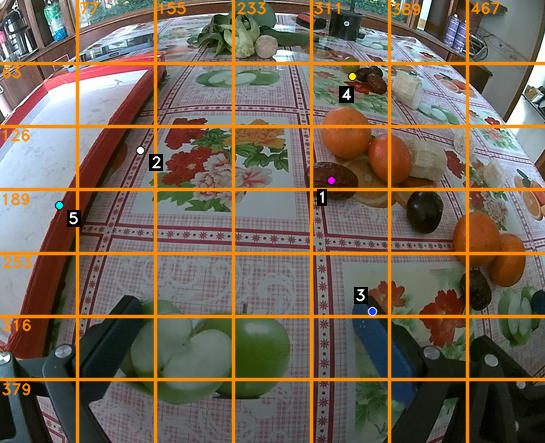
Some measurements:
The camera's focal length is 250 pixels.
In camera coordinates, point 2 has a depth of 16.3 centimetres.
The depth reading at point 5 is 9.6 centimetres.
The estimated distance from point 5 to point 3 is 15.9 centimetres.
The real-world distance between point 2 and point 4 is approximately 25.4 centimetres.
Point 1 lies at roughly 14.0 centimetres from the camera.
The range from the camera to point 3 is 9.4 centimetres.
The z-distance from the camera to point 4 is 26.1 centimetres.
